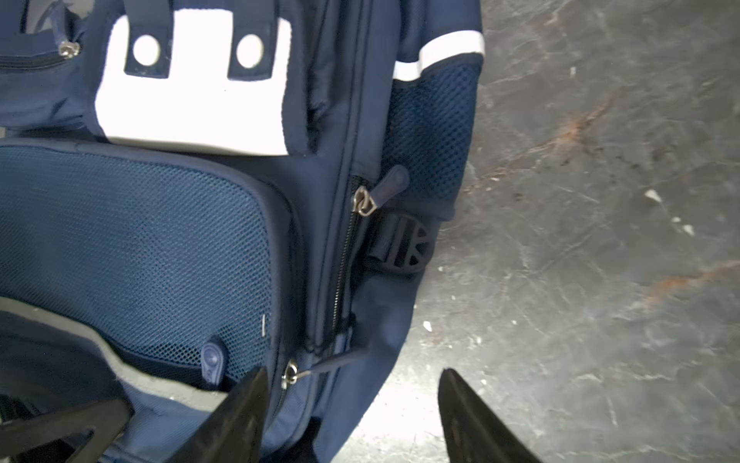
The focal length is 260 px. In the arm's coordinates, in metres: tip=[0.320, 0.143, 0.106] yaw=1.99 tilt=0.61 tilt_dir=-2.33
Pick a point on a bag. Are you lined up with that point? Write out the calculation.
Bag: pixel (235, 147)
Spot straight below the gripper: (378, 335)
Error right in the picture ≈ -0.066 m
Error up in the picture ≈ 0.095 m
Picture right, in the arm's axes = (cos(yaw), sin(yaw)) = (cos(1.99), sin(1.99)) = (-0.407, 0.913)
Picture up, in the arm's axes = (-sin(yaw), cos(yaw)) = (-0.913, -0.407)
Move = error right × picture right + error up × picture up = -0.066 × (-0.407, 0.913) + 0.095 × (-0.913, -0.407) = (-0.060, -0.099) m
Target = tip + move = (0.320, 0.143) + (-0.060, -0.099) = (0.260, 0.044) m
Distance to move = √((-0.060)² + (-0.099)²) = 0.116 m
Lined up (within 0.02 m)? 0.116 ≥ 0.02, so no
